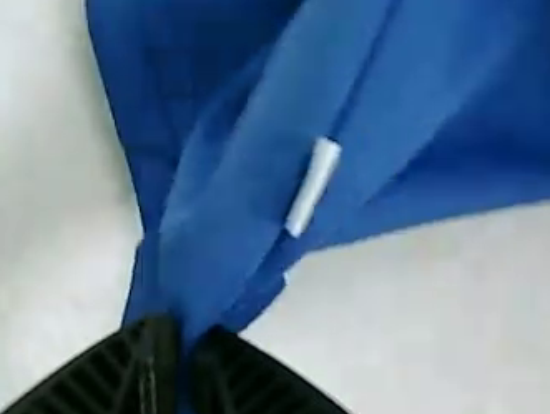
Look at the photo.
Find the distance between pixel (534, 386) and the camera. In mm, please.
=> 206mm
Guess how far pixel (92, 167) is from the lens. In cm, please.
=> 19.4cm
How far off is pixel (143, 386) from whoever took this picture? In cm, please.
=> 11.7cm
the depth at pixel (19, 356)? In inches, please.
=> 8.2in
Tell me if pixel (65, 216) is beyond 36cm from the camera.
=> no
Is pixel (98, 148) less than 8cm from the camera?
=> no
